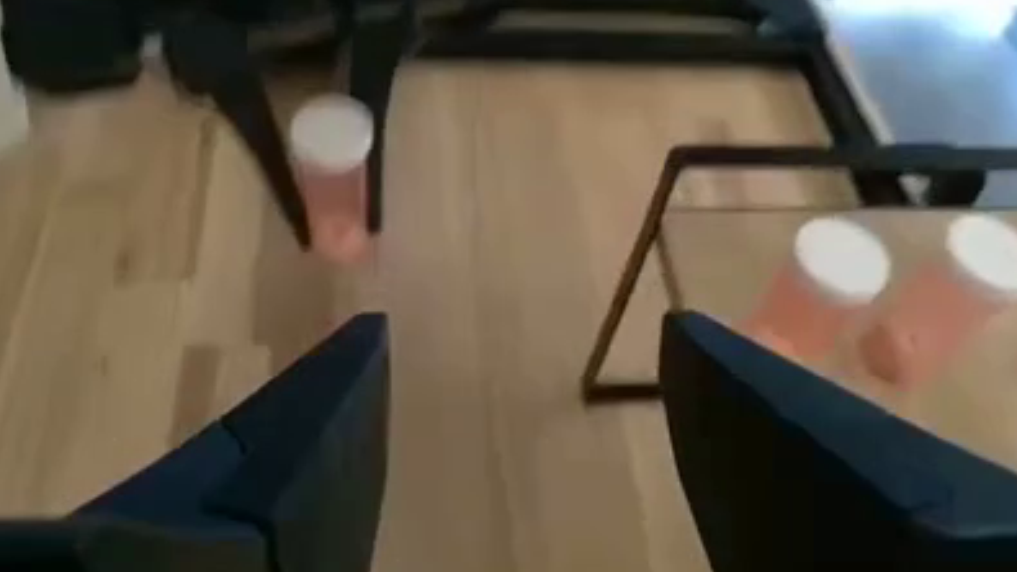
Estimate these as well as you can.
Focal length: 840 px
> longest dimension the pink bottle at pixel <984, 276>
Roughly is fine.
0.06 m.
